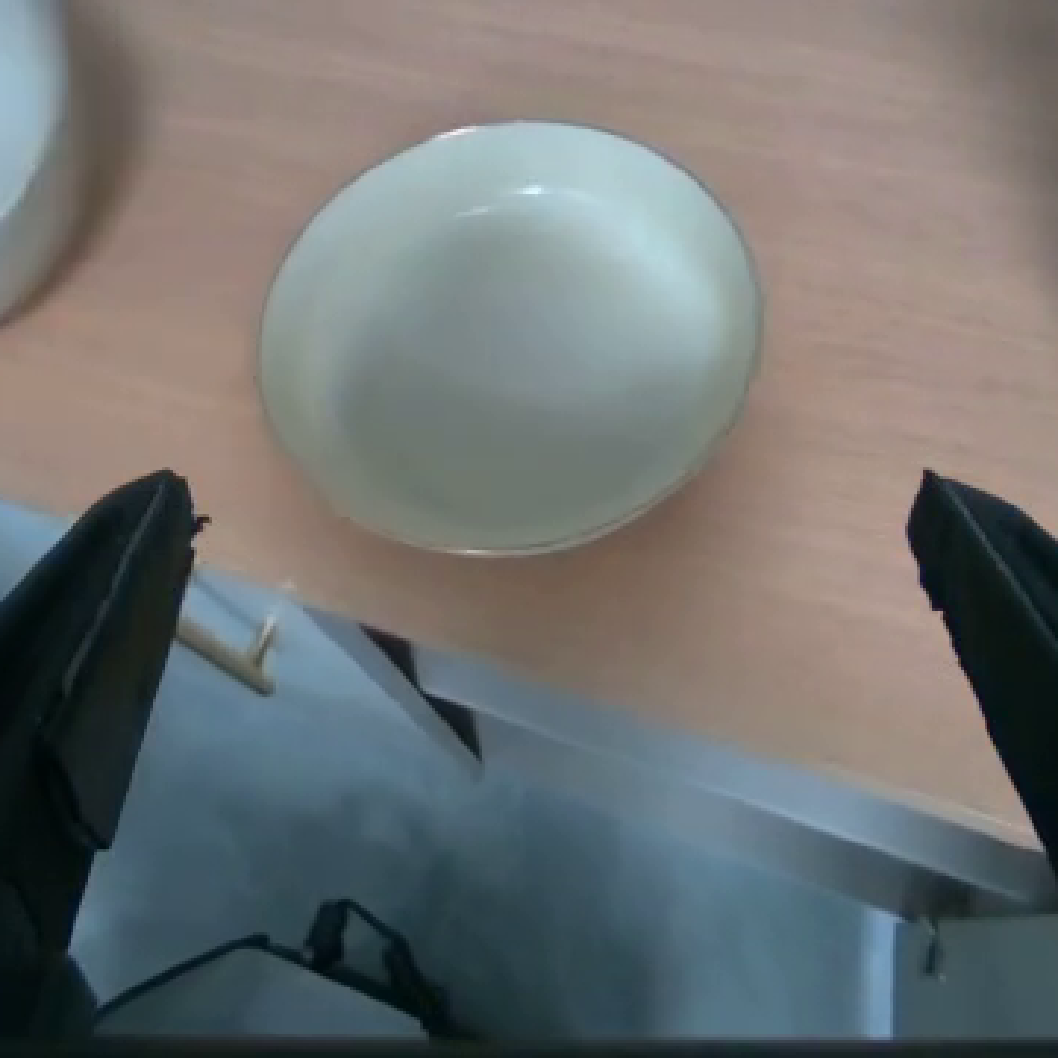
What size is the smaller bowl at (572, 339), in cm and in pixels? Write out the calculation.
Actual span ≈ 15.4 cm
Opposite edges: (263, 339), (756, 339)
Span in pixels = 756 - 263 = 493 px
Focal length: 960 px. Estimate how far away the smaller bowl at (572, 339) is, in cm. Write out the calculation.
Depth = focal length · actual span / span in pixels = 960 · 15.4 / 493 = 30.0 cm
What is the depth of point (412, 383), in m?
0.307
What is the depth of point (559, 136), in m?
0.316
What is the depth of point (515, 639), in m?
0.268
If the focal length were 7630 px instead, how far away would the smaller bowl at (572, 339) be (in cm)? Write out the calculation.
Depth = focal length · actual span / span in pixels = 7630 · 15.4 / 493 = 238.3 cm
